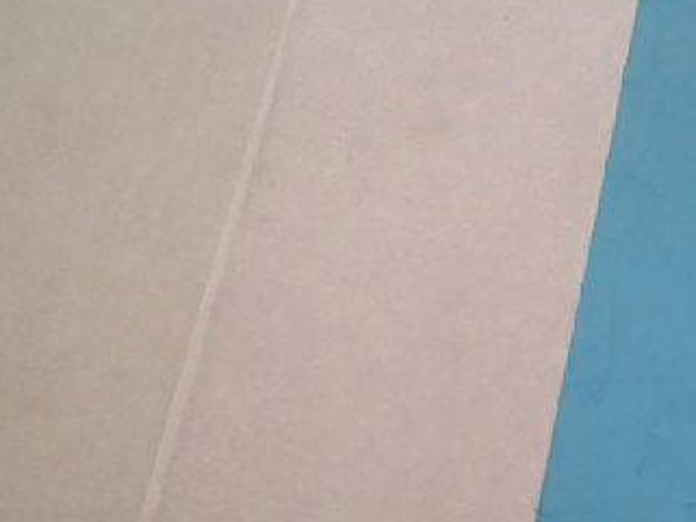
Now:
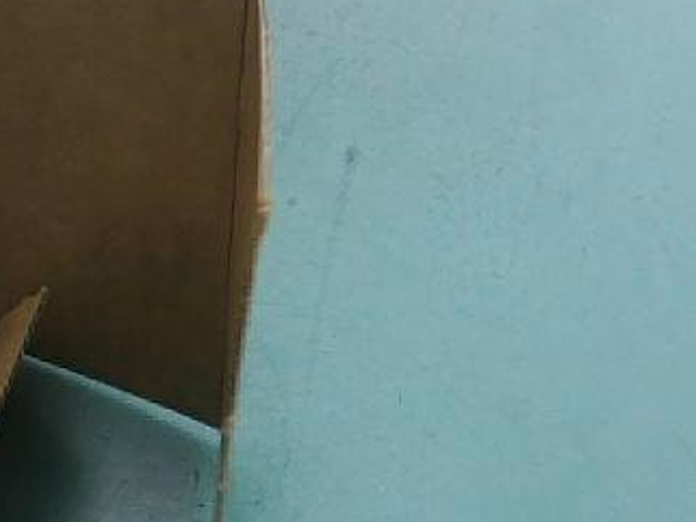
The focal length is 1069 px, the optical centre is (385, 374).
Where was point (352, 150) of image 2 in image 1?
out of view
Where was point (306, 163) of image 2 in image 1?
out of view
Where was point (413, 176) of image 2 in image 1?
out of view
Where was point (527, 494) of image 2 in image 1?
out of view
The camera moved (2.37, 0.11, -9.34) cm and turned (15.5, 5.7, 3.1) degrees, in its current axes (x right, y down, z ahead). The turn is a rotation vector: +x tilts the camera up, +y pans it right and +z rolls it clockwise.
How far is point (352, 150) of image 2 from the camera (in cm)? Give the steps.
Match in image 1: out of view, so can't triangulate
Estimated depth ≈ 48.1 cm
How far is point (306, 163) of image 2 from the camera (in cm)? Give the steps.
Match in image 1: out of view, so can't triangulate
Estimated depth ≈ 47.3 cm
